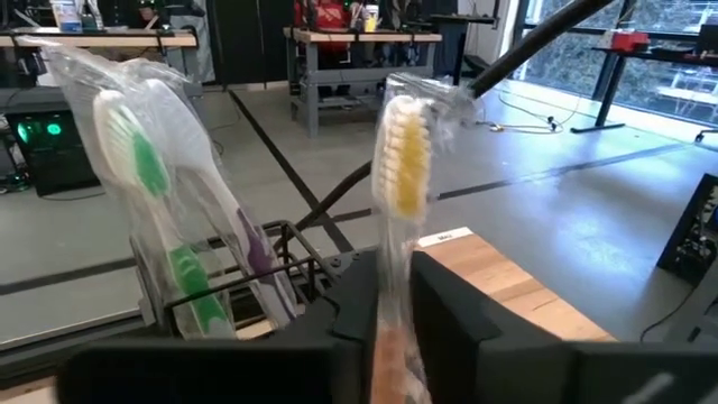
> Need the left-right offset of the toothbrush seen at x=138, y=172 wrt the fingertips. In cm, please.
Left by 7.2cm
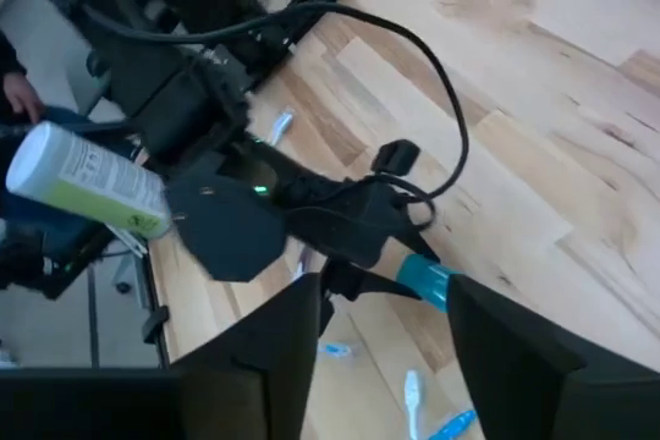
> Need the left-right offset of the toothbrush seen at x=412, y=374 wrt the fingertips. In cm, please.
Right by 4.9cm
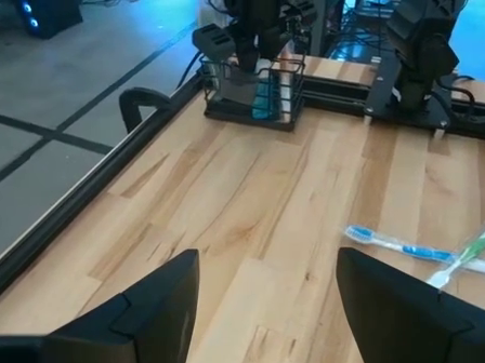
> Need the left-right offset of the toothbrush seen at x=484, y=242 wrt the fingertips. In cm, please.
Right by 26.2cm
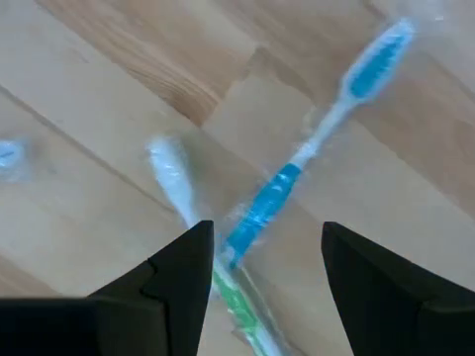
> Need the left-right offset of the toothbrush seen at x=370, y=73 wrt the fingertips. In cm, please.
Right by 3.6cm
